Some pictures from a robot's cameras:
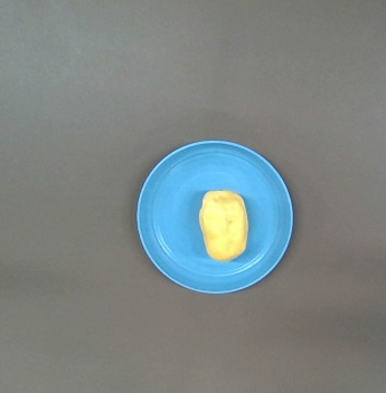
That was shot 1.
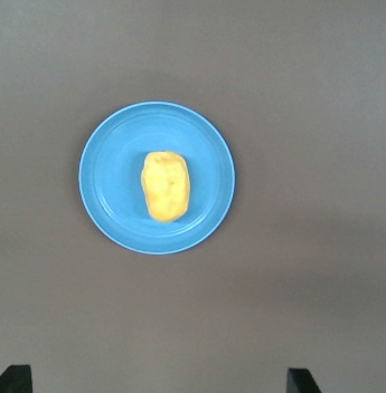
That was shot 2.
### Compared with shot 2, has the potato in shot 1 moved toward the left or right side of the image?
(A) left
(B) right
B

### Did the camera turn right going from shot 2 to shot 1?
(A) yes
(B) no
B

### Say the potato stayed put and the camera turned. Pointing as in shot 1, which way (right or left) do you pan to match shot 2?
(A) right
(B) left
A

